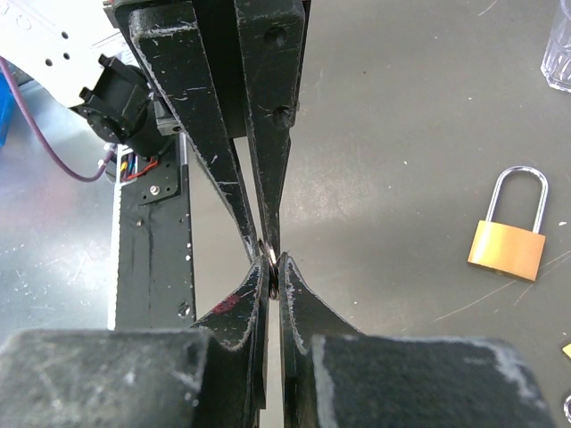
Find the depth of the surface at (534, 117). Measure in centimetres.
Roughly 37.1 cm.

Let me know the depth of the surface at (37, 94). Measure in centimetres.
Roughly 71.7 cm.

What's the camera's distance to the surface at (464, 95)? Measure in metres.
Roughly 0.406 m.

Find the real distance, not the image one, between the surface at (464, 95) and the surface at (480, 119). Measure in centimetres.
Roughly 3.7 cm.

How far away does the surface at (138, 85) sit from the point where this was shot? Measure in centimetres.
Roughly 43.5 cm.

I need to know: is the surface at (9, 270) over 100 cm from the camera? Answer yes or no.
No.

